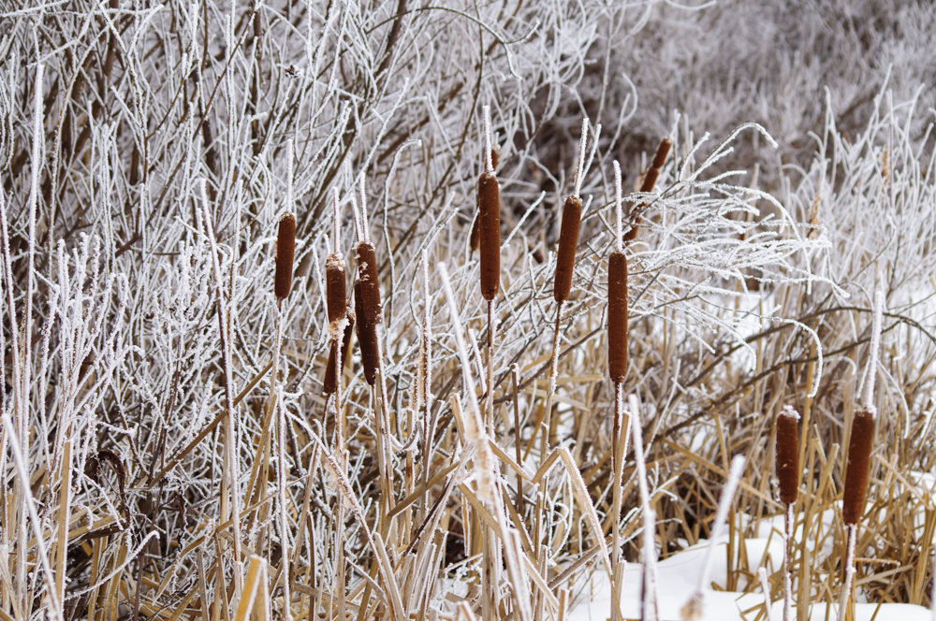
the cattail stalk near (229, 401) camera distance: 5.1 ft
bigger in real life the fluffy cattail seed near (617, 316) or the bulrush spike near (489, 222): the bulrush spike
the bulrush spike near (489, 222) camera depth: 5.2 ft
